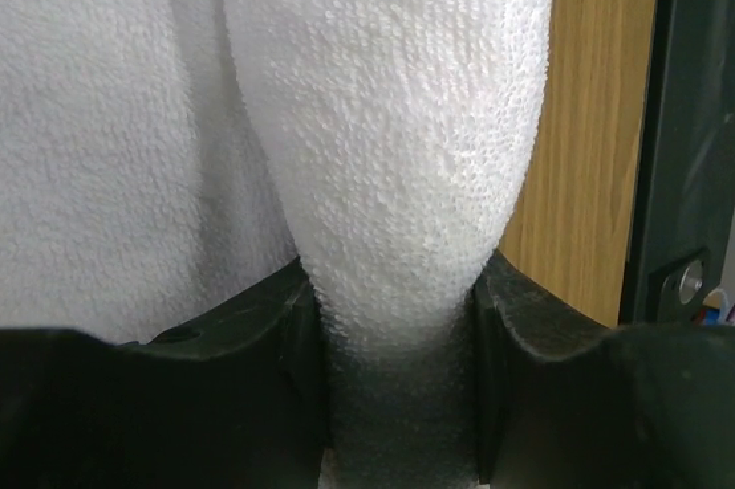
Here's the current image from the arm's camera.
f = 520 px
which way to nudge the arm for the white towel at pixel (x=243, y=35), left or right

Left

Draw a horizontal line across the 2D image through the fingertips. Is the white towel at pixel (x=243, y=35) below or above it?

Above

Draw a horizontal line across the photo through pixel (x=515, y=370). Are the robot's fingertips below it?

No

